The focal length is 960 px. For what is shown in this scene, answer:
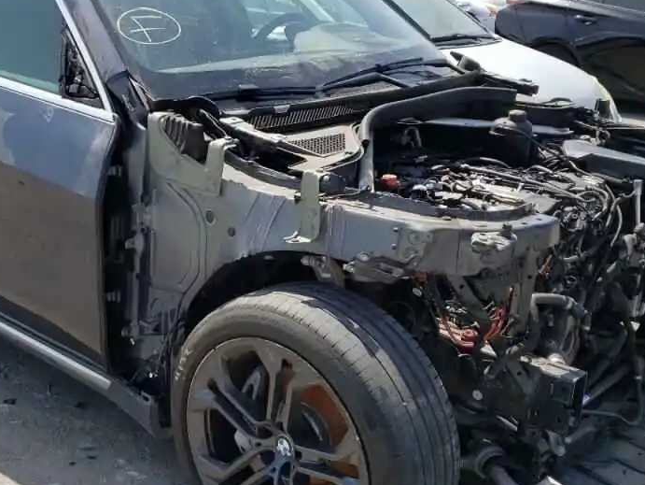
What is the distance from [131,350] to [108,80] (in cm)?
90

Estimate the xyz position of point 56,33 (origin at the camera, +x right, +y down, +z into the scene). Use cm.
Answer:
(-89, -70, 315)

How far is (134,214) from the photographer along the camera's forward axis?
9.86 ft

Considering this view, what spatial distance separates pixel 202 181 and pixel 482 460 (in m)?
1.14

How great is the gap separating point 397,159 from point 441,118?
1.07ft

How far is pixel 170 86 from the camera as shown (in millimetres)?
3016

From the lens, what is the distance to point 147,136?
2903 millimetres

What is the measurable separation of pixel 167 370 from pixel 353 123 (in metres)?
1.02

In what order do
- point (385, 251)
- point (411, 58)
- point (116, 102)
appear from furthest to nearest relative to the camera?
1. point (411, 58)
2. point (116, 102)
3. point (385, 251)

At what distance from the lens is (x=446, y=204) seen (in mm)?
2766

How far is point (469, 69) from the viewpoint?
3.92 m

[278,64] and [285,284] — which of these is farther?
[278,64]

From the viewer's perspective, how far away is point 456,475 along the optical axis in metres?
2.61

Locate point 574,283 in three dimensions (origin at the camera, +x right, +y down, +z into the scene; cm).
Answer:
(76, 12, 300)

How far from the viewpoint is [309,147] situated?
293 centimetres

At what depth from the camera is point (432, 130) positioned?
3382mm

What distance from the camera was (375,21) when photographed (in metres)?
3.94

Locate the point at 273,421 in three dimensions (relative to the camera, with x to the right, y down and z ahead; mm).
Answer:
(-139, 511, 2738)

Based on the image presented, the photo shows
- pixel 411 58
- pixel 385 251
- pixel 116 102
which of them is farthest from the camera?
pixel 411 58

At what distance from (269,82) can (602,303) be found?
1.33m

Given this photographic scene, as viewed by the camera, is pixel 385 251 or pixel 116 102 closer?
pixel 385 251

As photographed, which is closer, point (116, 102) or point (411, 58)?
point (116, 102)

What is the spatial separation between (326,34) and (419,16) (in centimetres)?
416
